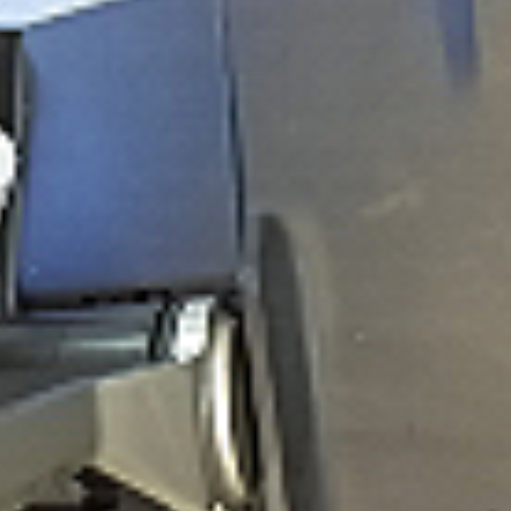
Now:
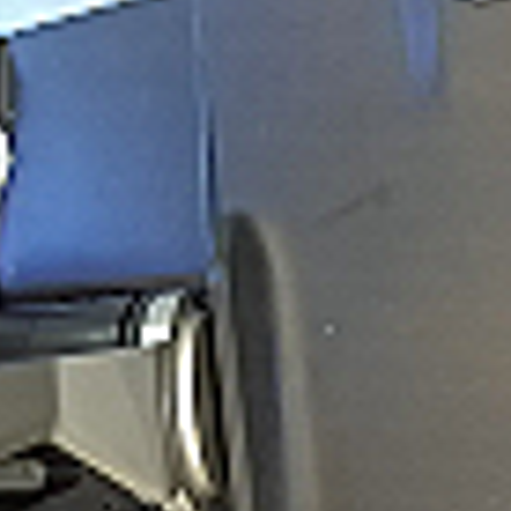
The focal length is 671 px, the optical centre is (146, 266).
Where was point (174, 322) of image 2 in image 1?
[205, 331]
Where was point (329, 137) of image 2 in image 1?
[359, 133]
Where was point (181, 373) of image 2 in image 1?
[216, 384]
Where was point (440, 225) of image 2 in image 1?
[476, 224]
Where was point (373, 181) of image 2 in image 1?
[406, 179]
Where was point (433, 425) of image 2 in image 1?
[470, 429]
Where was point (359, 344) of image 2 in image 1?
[392, 347]
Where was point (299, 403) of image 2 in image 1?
[332, 407]
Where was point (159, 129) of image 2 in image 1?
[181, 123]
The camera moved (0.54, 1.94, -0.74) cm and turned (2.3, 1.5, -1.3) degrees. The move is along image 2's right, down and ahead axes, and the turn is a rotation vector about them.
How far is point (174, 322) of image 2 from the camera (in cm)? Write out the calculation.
Match in image 1: (205, 331)
Lens distortion: small
With the camera's turn undone = (205, 331) rotated by (-2.3, -1.5, 1.3) degrees = (186, 359)
Parallax in y = 359 − 322 = 37 px
Pixels from centre = 359 − 266 = 93 px
Depth = (focal length × move down − pixels from centre × move ahead) / parallax = (671 × 1.94 − 93 × (-0.74)) / 37 = (1301.74 − (-68.82)) / 37 = 1370.56 / 37 = 37.0 cm
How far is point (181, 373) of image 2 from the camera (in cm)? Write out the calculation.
Match in image 1: (216, 384)
Lens distortion: small
With the camera's turn undone = (216, 384) rotated by (-2.3, -1.5, 1.3) degrees = (196, 413)
Parallax in y = 413 − 373 = 40 px
Pixels from centre = 413 − 266 = 147 px
Depth = (focal length × move down − pixels from centre × move ahead) / parallax = (671 × 1.94 − 147 × (-0.74)) / 40 = (1301.74 − (-108.78)) / 40 = 1410.52 / 40 = 35.3 cm
